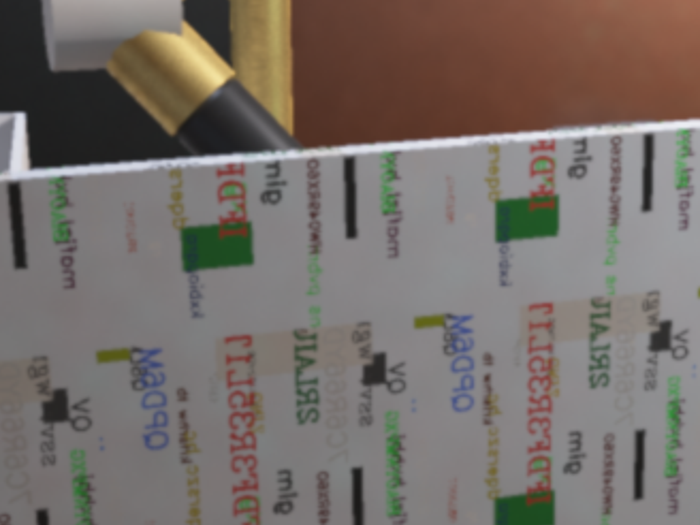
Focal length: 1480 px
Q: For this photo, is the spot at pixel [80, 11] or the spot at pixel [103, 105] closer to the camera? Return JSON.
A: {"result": "spot at pixel [80, 11]"}
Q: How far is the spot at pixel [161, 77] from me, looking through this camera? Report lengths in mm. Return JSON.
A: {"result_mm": 769}
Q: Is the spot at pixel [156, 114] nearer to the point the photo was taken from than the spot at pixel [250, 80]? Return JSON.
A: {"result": true}
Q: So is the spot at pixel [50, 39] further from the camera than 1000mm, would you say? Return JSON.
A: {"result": false}
